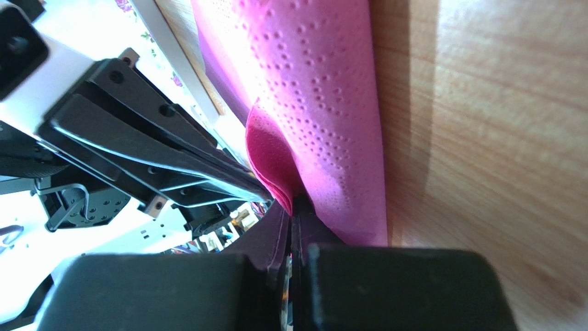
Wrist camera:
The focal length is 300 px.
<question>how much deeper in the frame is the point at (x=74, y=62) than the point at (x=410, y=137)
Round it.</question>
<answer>12 cm</answer>
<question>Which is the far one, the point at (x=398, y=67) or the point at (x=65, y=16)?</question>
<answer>the point at (x=65, y=16)</answer>
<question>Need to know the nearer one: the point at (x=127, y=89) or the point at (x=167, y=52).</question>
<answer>the point at (x=127, y=89)</answer>
